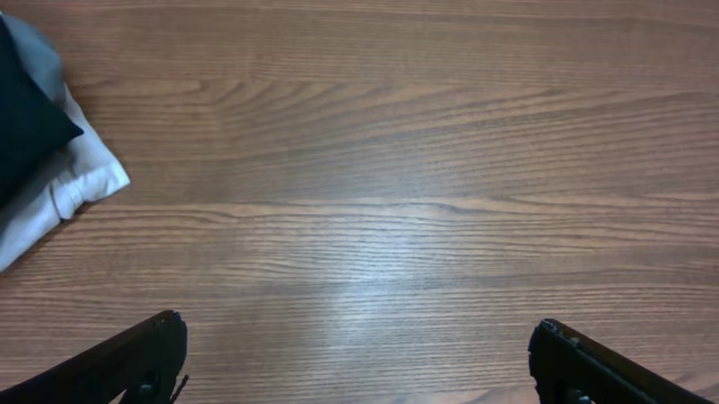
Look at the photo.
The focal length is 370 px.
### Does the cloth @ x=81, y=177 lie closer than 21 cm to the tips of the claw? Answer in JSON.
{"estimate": false}

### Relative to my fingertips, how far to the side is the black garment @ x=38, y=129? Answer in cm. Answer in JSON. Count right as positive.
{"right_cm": -19.7}

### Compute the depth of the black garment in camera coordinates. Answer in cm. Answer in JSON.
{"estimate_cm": 22.2}

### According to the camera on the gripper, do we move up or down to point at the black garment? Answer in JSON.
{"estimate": "up"}

